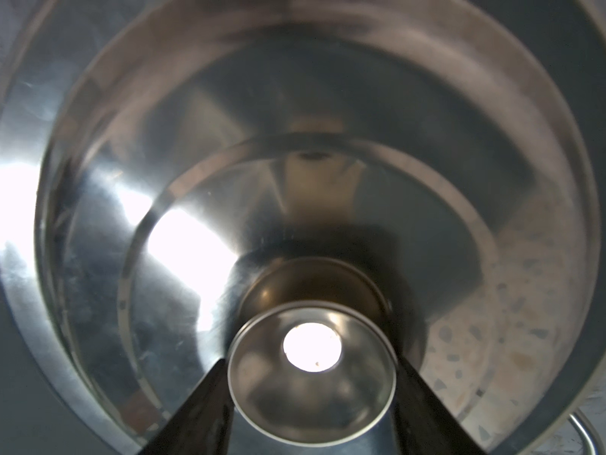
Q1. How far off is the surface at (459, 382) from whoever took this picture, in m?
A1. 0.096

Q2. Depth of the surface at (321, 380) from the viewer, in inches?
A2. 3.5

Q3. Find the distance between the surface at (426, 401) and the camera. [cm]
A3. 7.0

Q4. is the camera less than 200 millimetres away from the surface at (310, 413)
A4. yes

